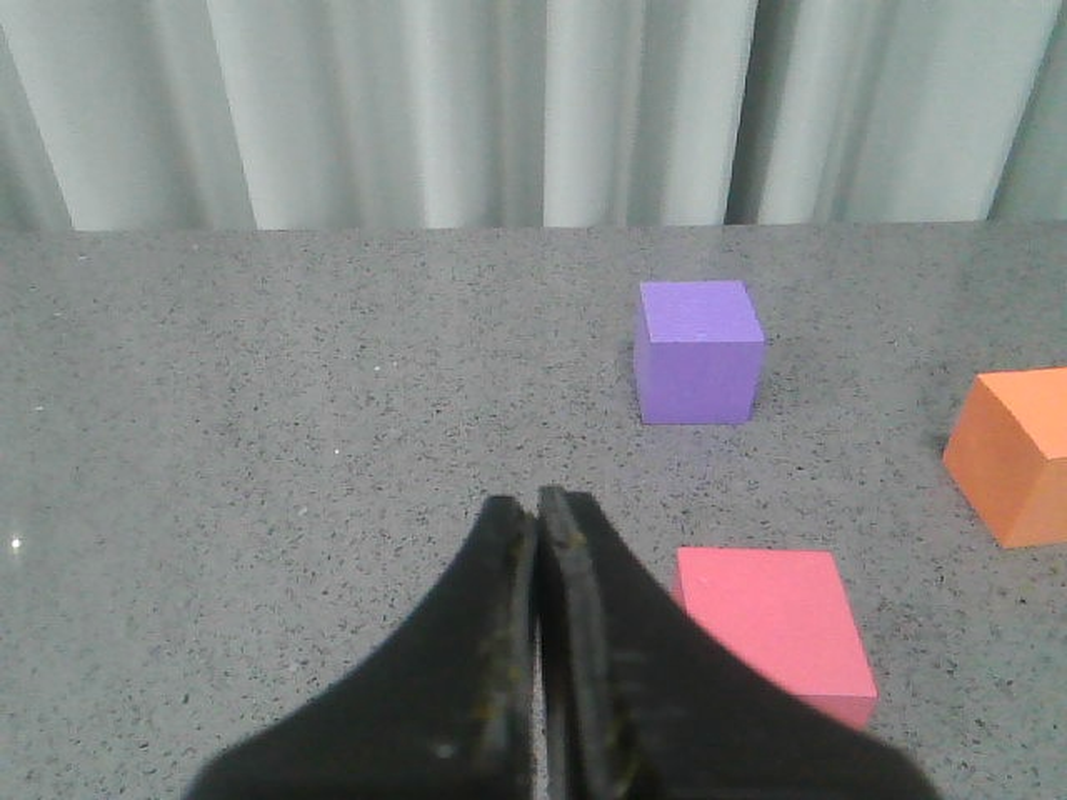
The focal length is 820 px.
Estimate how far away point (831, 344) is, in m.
0.526
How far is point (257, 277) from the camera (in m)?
0.601
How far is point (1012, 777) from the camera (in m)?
0.311
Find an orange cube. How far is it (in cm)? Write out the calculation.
Position in the image: (1006, 454)
Edge pixels: (1005, 372), (1005, 545)
Apparent span = 545 - 372 = 173 px
Actual span ≈ 8.3 cm
Distance from the camera = focal length × actual span / apparent span = 820 × 8.3 / 173 = 39.3 cm
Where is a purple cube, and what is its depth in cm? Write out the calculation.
Position in the image: (697, 345)
Edge pixels: (699, 282), (699, 422)
Apparent span = 422 - 282 = 140 px
Actual span ≈ 8.1 cm
Distance from the camera = focal length × actual span / apparent span = 820 × 8.1 / 140 = 47.4 cm
